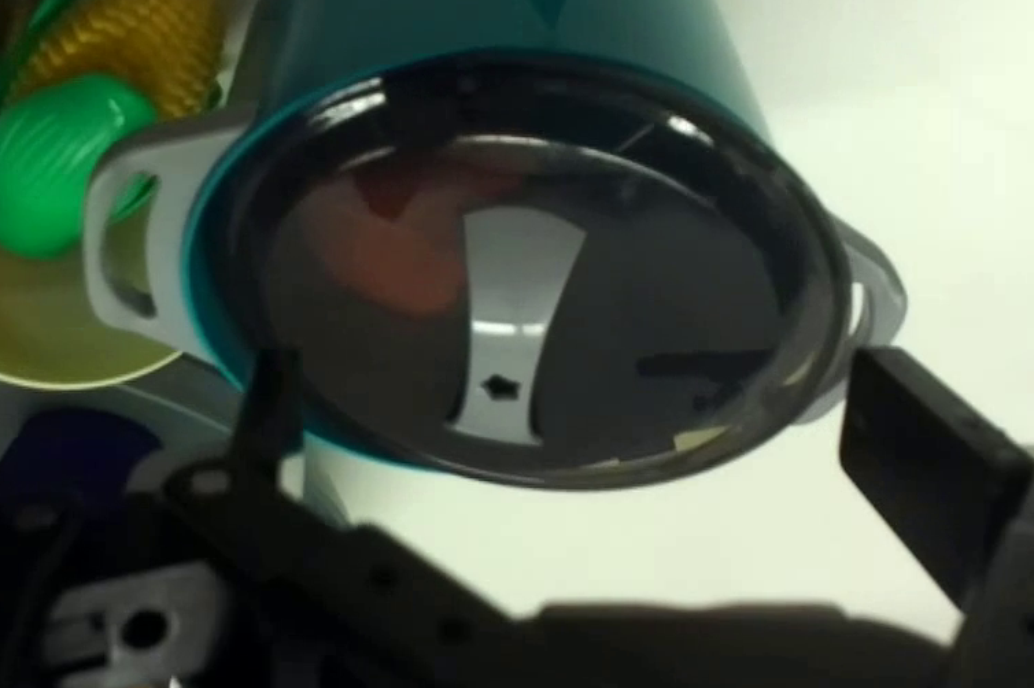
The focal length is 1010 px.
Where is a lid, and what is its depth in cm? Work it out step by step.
Pixel: (536, 259)
Opposite edges: (211, 203), (840, 333)
Size in the image = √((840 − 211)² + (333 − 203)²) = 642 px
Physical size ≈ 11.0 cm
Depth = focal length × physical size / size in the image = 1010 × 11.0 / 642 = 17.3 cm
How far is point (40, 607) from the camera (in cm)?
9.5
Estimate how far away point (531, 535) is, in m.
0.408
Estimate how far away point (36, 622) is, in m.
0.093
